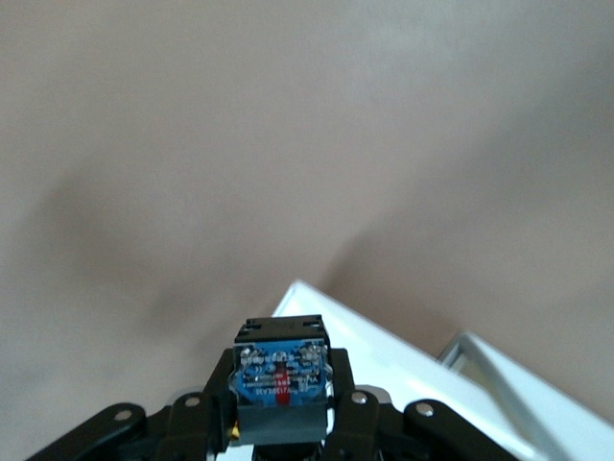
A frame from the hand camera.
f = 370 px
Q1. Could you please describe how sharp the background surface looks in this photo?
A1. Soft and rather blurry

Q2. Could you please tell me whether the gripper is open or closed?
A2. Unclear; no fingertips are plainly visible

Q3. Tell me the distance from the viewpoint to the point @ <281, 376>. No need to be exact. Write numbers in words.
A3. thirteen centimetres

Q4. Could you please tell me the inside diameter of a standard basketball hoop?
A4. 18 inches (about 46 cm)

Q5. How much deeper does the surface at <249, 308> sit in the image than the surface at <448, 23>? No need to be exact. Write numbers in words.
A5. six centimetres

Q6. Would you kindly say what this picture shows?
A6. It shows a black mechanism with screws and a blue circuit board at the bottom, with a white object behind it against a plain greyish-beige surface.

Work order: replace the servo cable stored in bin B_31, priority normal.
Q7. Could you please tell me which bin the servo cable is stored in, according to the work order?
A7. The servo cable is stored in bin B_31.

